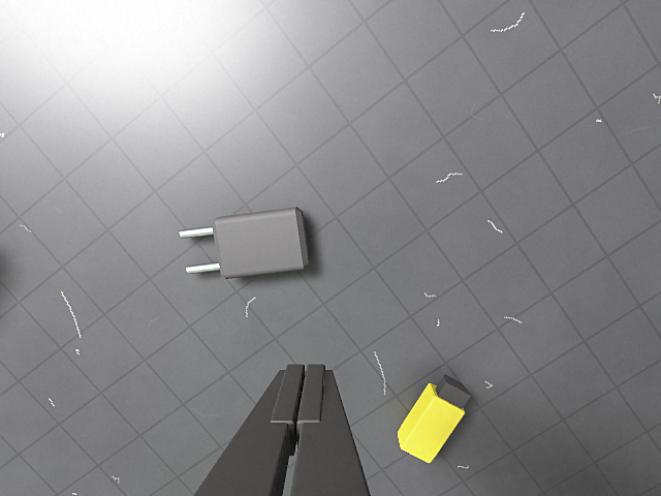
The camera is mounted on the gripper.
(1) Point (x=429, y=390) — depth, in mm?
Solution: Around 240 mm.
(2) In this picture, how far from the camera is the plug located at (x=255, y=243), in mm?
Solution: Approximately 219 mm.
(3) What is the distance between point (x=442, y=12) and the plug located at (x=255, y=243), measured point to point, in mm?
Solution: The distance is about 143 mm.
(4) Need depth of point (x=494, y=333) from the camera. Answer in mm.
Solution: Its depth is about 239 mm.
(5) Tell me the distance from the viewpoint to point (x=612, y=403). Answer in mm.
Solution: It's about 245 mm away.
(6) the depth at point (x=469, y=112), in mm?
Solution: 218 mm.
